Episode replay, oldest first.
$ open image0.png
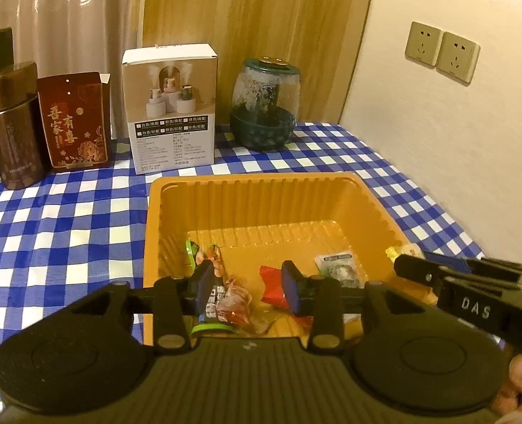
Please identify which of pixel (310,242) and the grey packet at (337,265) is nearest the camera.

the grey packet at (337,265)

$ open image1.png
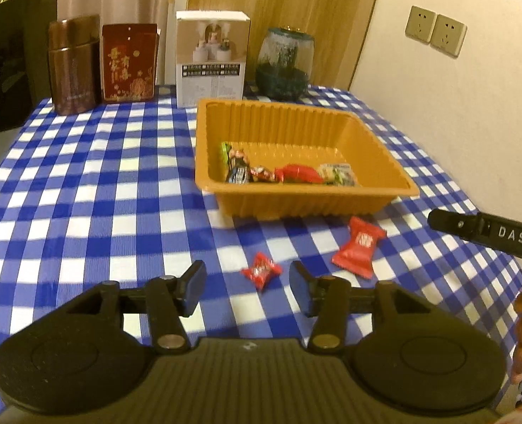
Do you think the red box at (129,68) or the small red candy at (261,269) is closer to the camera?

the small red candy

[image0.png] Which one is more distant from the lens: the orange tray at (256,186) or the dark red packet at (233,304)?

the orange tray

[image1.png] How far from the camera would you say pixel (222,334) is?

208 mm

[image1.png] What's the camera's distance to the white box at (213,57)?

423 mm

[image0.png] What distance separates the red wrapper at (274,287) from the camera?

256 mm

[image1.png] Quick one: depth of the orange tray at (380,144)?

370 mm

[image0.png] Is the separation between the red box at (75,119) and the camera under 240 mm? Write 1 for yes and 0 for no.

0

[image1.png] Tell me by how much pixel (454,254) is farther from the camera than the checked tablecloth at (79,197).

51 mm

